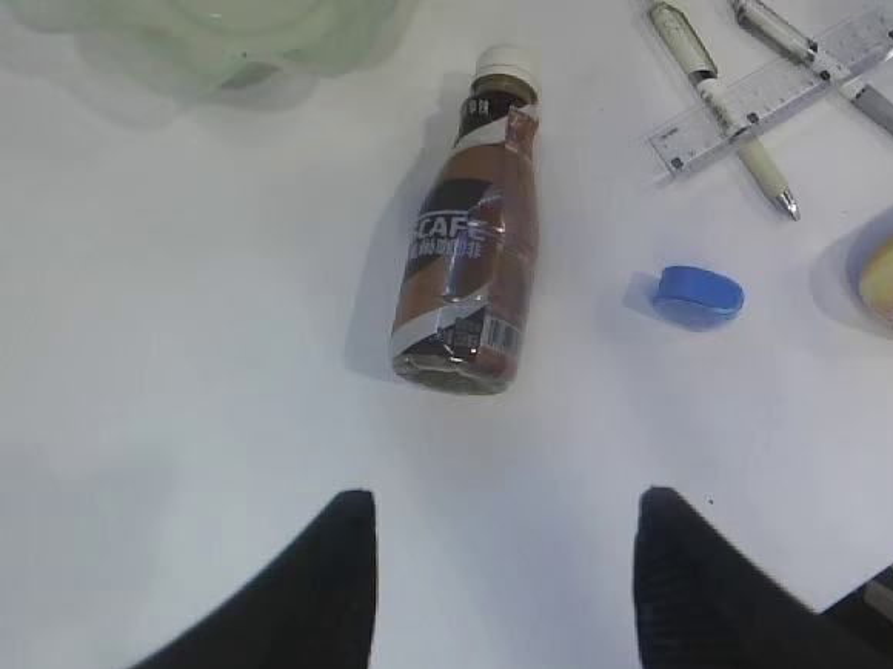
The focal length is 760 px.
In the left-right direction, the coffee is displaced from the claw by 0.014 m to the left.
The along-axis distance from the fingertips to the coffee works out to 0.216 m.
